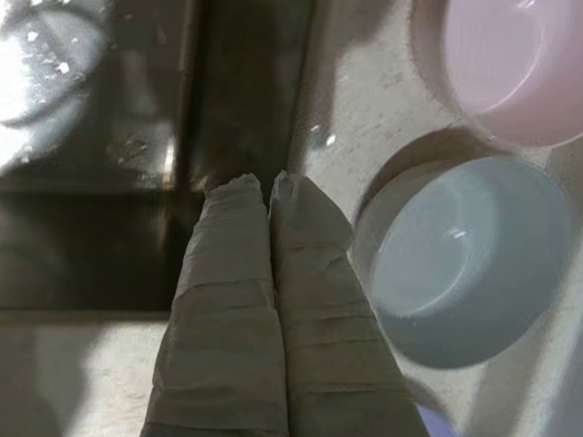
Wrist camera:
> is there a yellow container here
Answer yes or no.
No.
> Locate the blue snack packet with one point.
Can't see any blue snack packet.
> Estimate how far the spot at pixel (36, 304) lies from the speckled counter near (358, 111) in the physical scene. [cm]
20.6 cm.
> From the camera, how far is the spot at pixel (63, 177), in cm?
46.0 cm.
